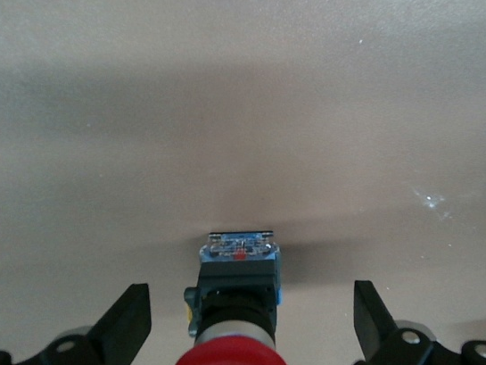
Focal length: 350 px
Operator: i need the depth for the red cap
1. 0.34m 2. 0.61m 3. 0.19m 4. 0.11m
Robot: 4
